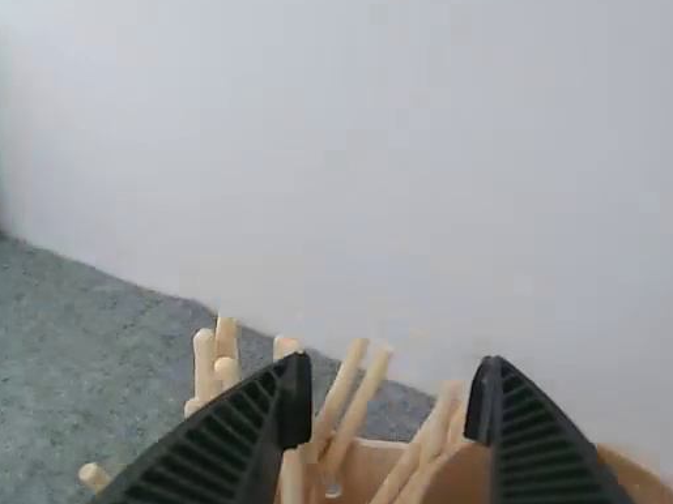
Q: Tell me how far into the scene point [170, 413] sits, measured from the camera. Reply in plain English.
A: Close to 0.382 m.
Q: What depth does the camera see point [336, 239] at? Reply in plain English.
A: Approximately 0.395 m.
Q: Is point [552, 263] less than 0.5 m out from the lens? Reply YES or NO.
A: YES.
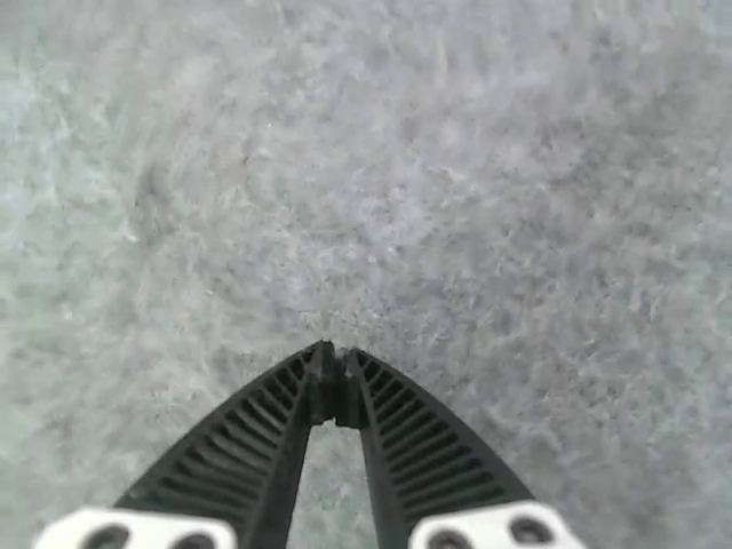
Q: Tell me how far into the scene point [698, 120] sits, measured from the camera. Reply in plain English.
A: Close to 0.157 m.
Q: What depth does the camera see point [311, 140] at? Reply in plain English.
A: Approximately 0.160 m.
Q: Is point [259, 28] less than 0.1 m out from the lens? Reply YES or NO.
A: NO.
